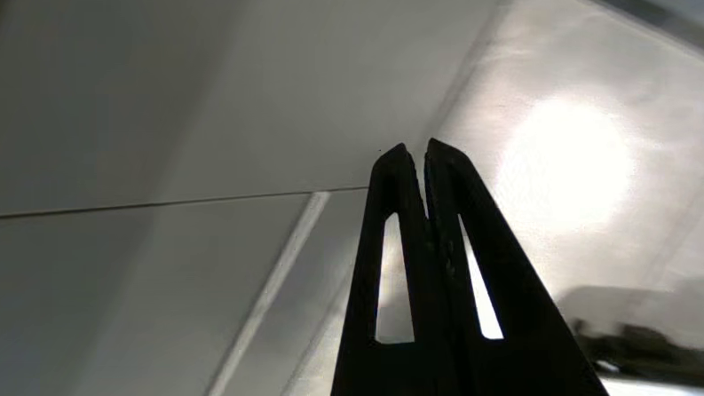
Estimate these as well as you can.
estimated depth of the point at column 72, row 43: 20 centimetres.
nearer to lens (the point at column 272, row 292 / the point at column 607, row 168): The point at column 272, row 292.
closest between the point at column 108, row 208 and the point at column 18, row 180: The point at column 18, row 180.
